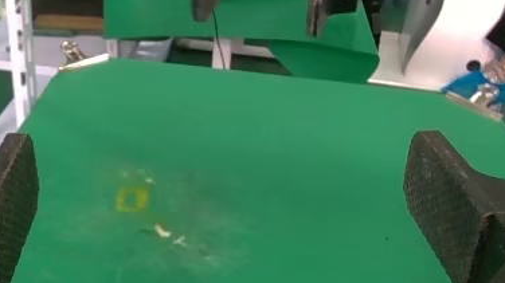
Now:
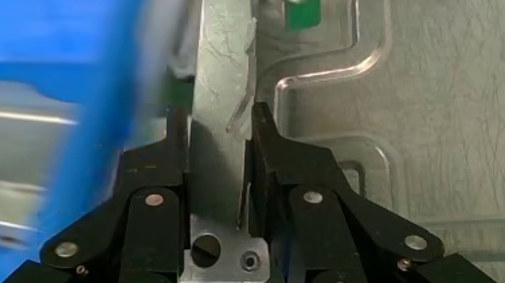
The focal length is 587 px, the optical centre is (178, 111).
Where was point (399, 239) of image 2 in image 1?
on the gripper
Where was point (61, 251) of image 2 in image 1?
on the gripper
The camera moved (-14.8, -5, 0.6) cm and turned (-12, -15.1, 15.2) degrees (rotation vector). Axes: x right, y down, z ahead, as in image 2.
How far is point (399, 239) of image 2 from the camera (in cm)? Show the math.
Match in image 1: it moves with the camera, so can't triangulate
Depth ≈ 11.0 cm
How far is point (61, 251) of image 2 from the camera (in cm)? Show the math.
Match in image 1: it moves with the camera, so can't triangulate
Depth ≈ 11.0 cm
